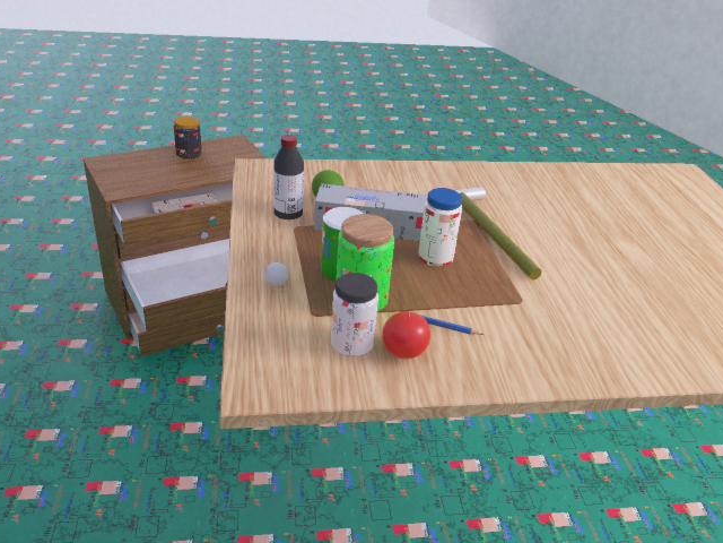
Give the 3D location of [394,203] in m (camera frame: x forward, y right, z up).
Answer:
(1.311, 0.063, 0.128)

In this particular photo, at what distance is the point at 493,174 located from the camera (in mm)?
1594

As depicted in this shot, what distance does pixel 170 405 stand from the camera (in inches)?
86.63

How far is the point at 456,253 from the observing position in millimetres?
1297

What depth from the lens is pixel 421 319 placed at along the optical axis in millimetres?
1029

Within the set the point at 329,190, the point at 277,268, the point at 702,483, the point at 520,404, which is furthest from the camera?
the point at 702,483

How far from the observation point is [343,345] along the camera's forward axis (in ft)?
3.377

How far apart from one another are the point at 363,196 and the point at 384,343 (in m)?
0.385

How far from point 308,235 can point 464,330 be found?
373 millimetres

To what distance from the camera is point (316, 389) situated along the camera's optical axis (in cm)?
98.2

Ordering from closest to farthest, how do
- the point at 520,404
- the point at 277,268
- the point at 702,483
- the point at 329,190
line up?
the point at 520,404 → the point at 277,268 → the point at 329,190 → the point at 702,483

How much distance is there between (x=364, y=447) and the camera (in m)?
2.110

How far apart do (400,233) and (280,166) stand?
0.256 metres

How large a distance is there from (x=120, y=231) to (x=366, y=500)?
108.6cm

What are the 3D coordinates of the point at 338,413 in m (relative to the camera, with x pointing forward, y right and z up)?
(0.956, -0.032, -0.194)

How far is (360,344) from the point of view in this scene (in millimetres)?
1027

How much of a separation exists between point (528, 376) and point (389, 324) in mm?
222

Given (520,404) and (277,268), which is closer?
(520,404)

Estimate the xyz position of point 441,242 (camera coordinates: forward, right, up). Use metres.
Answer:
(1.220, 0.139, 0.050)

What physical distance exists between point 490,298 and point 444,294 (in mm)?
80

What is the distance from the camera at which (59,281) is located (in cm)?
269.5

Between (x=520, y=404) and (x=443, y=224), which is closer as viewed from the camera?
(x=520, y=404)
